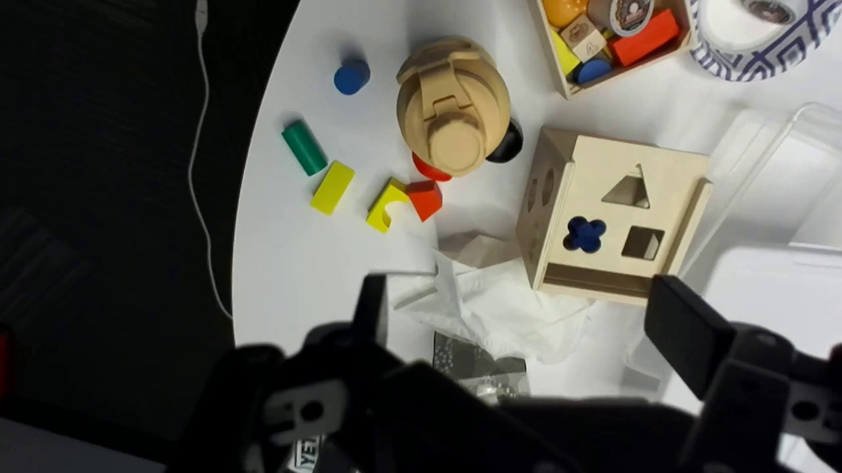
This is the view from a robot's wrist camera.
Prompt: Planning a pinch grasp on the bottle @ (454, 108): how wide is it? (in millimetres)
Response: 87 millimetres

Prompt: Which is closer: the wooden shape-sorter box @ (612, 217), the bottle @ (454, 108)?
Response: The bottle

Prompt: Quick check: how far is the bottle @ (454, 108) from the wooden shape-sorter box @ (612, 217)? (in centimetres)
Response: 23.5 centimetres

